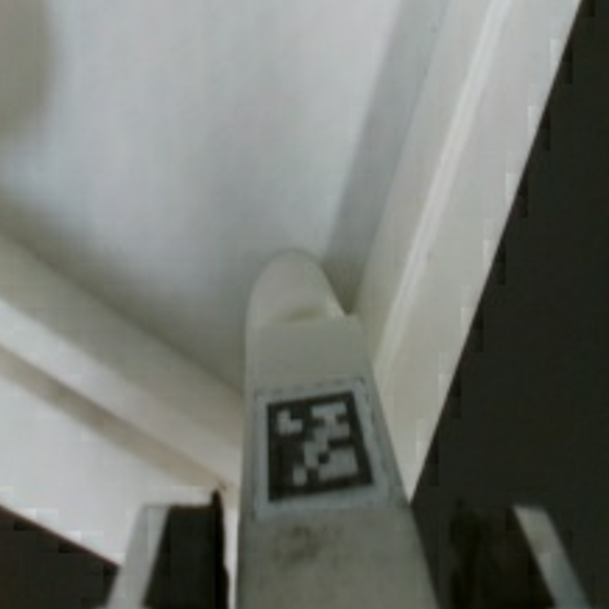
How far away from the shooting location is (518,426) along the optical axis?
18.9cm

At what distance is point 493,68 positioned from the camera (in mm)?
129

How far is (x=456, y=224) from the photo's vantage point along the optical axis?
0.443ft

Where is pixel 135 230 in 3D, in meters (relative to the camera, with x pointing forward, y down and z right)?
(0.140, -0.013, -0.053)

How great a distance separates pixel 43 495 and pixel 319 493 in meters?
0.087

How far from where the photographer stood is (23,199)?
5.20 inches

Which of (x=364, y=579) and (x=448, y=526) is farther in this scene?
(x=448, y=526)

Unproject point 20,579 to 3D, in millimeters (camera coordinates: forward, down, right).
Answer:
(154, 54, -98)

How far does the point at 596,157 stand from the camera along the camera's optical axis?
17.5 cm

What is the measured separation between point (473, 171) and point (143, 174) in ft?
0.332

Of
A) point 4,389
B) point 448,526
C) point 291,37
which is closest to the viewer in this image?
point 4,389

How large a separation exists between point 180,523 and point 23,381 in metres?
0.069

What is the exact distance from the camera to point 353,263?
15.7cm

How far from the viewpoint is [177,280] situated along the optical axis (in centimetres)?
14.6

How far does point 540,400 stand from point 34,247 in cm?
19.4

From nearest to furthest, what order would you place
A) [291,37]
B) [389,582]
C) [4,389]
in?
[389,582] → [4,389] → [291,37]

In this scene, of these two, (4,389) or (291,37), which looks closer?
(4,389)

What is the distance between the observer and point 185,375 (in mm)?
144

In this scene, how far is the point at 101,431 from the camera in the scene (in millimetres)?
126

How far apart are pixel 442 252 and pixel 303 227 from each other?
0.046 meters

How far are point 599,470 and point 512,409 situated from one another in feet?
0.180

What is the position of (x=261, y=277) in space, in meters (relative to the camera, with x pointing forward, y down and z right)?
(0.149, -0.005, -0.015)

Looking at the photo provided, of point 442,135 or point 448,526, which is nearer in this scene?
point 442,135
